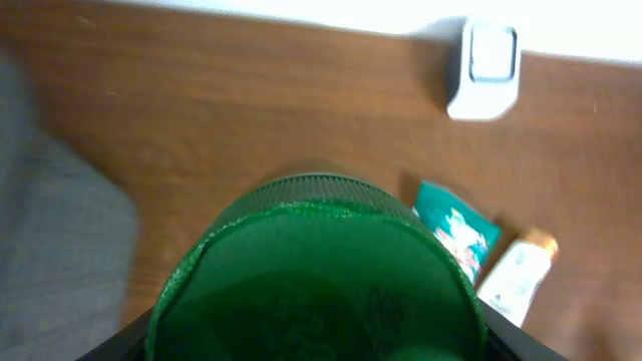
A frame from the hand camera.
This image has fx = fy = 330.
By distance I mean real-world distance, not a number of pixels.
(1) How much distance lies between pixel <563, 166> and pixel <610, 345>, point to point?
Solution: 27.2cm
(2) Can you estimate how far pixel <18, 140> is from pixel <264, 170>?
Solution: 32.4cm
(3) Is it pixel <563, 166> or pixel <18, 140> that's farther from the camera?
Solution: Pixel <563, 166>
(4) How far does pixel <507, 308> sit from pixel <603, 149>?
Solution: 34.8cm
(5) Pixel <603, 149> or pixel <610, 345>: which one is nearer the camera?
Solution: Pixel <610, 345>
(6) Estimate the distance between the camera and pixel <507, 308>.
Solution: 42.9cm
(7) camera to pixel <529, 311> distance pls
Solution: 46.9cm
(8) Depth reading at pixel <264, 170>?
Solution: 46.3cm
